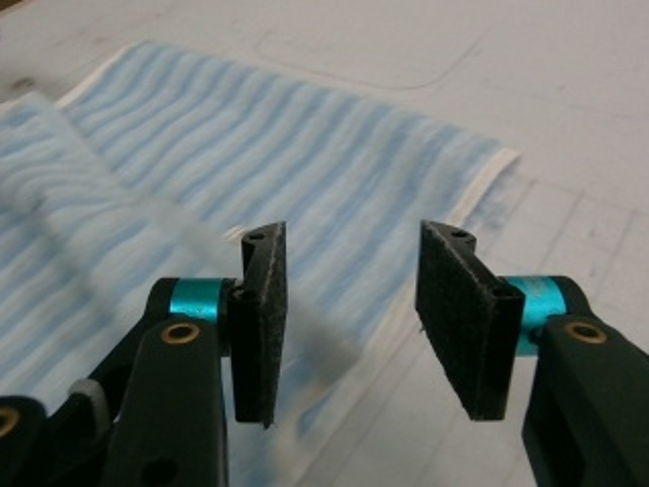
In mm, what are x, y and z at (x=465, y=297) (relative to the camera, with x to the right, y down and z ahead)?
(26, 10, 81)

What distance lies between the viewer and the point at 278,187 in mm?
216

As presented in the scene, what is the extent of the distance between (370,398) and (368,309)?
3.4cm

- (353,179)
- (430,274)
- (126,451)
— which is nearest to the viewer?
(126,451)

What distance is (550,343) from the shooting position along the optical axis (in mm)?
67

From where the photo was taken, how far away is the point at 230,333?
74mm

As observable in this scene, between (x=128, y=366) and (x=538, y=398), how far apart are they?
0.065 meters

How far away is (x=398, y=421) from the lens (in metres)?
0.139

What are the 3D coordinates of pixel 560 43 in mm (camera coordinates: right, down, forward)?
(137, -117, 260)

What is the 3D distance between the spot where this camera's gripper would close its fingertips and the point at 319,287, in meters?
0.064

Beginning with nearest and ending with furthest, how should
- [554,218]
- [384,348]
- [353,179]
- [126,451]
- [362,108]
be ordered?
[126,451] < [384,348] < [554,218] < [353,179] < [362,108]

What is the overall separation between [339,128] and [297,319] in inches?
4.60

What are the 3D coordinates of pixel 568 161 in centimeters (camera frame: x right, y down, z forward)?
(10.9, -3.7, 20.0)

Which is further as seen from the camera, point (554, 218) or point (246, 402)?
point (554, 218)

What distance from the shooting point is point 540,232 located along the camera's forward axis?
0.583 feet

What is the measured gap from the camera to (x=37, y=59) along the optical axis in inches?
14.19

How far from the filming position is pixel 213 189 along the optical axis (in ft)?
0.728

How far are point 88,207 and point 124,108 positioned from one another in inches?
4.07

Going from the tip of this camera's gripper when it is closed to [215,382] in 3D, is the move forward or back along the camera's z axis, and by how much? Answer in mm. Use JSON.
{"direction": "back", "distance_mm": 56}

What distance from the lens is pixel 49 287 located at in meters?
0.194

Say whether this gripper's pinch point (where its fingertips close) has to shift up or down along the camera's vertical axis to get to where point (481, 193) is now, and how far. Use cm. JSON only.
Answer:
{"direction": "up", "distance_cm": 2.8}

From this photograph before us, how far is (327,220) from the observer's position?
197 millimetres

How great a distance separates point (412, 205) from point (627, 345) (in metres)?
0.134

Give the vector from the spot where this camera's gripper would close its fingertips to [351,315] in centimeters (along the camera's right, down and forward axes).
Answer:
(0.6, 2.0, 5.2)

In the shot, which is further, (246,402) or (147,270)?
(147,270)

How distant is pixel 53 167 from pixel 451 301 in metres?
0.240

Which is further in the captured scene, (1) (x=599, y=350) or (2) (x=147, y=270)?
(2) (x=147, y=270)
